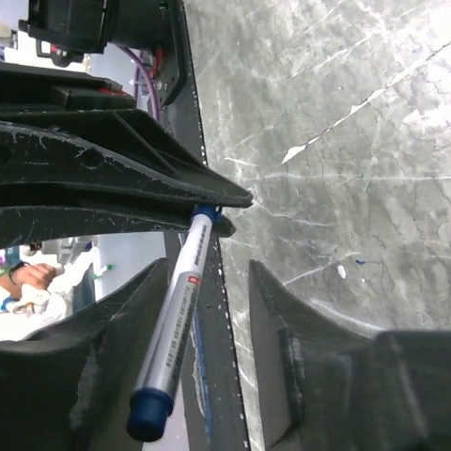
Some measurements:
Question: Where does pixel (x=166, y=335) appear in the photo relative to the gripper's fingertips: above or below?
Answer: Below.

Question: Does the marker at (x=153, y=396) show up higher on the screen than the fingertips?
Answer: No.

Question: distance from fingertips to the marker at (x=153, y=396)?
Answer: 0.071 meters.

